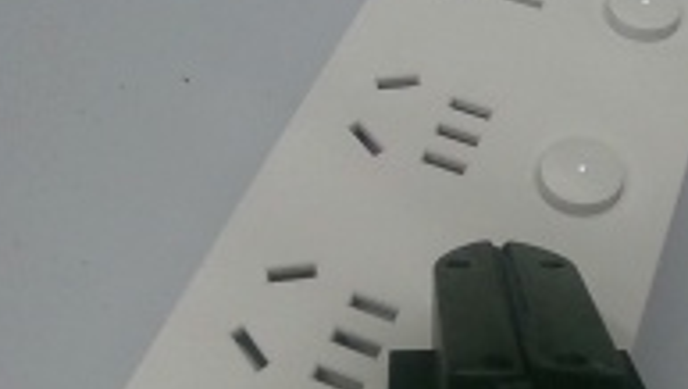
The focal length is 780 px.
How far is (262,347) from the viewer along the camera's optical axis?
115mm

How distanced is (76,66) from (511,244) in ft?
0.43

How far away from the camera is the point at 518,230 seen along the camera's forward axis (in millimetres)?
124

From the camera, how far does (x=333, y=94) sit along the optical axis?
14.1 cm

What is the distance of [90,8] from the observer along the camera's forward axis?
204 mm

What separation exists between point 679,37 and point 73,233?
12.8 centimetres

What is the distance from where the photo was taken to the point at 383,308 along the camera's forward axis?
117 mm

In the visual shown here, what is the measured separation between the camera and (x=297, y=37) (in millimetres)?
194

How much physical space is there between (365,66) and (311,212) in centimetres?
3.3

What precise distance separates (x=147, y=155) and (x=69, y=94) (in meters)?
0.03

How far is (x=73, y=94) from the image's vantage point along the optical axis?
0.19 meters

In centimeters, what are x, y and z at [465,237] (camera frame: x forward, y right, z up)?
(12.3, 2.0, -0.7)

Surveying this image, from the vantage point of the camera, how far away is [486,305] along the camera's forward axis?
0.276 ft

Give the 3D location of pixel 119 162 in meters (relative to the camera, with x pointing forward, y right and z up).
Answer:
(0.176, -0.049, 0.007)

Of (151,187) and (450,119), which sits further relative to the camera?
(151,187)

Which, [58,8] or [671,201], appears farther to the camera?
[58,8]

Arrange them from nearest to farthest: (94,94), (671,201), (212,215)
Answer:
(671,201) < (212,215) < (94,94)

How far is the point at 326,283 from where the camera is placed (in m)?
0.12

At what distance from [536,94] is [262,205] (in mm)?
52

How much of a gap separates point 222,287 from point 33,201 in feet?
0.23

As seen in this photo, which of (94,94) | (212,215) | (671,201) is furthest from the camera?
(94,94)

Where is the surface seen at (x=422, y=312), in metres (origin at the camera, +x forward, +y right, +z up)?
(0.115, 0.012, -0.018)
